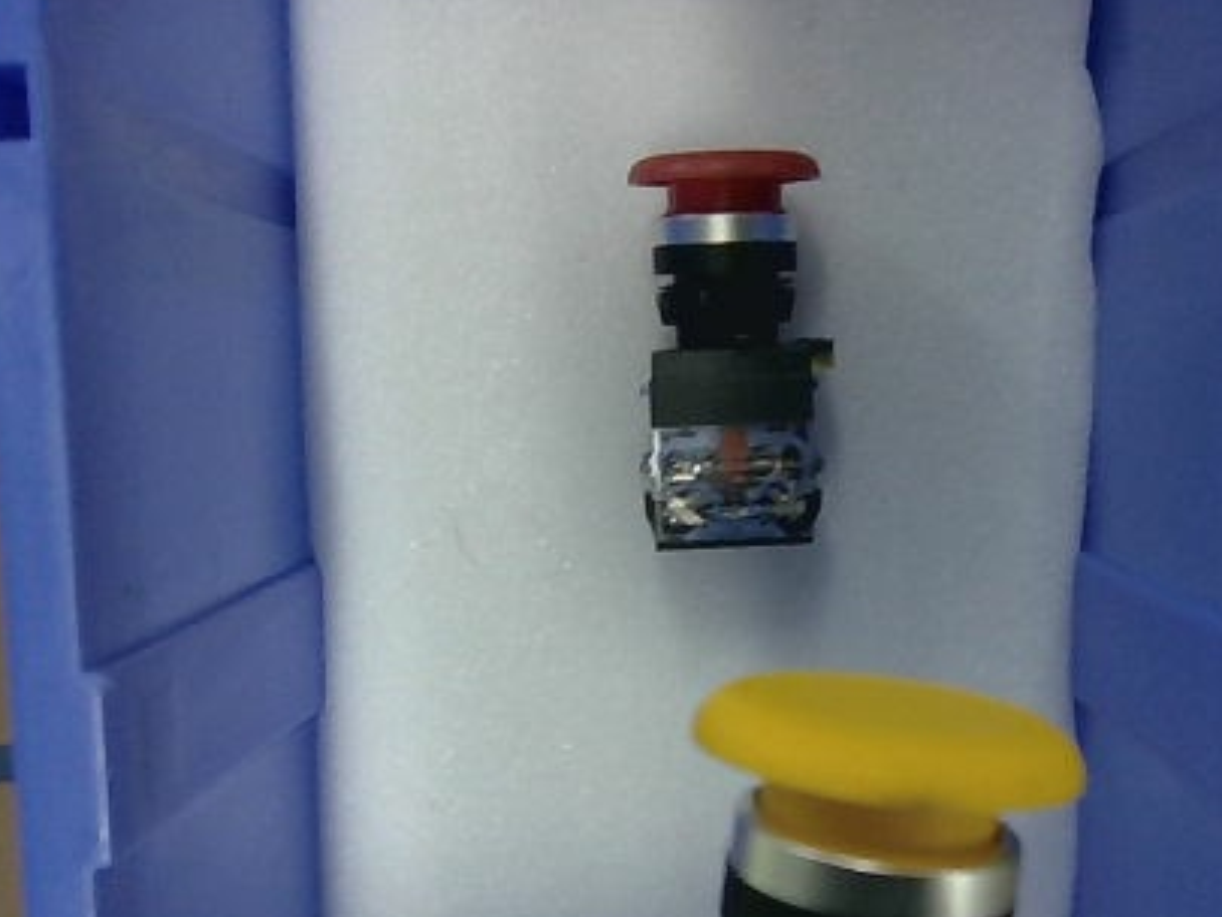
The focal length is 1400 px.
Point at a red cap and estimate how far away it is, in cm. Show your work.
Location: (713, 182)
Opposite edges: (629, 182), (792, 182)
Size in pixels = 792 - 629 = 163 px
Real size: about 3.2 cm
Depth = focal length * real size / size in pixels = 1400 * 3.2 / 163 = 27.5 cm
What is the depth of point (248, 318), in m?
0.28
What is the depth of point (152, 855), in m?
0.23
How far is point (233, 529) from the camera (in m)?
0.27
